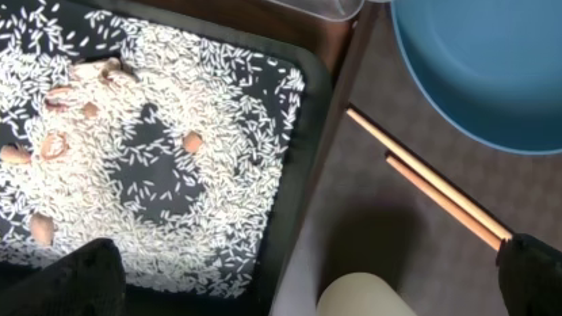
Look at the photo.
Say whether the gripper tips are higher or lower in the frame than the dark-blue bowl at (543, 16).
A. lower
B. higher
A
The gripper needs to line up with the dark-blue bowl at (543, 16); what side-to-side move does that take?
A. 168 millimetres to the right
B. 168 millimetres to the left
A
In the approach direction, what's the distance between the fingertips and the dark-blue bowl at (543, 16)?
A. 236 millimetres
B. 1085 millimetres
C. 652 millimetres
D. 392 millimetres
A
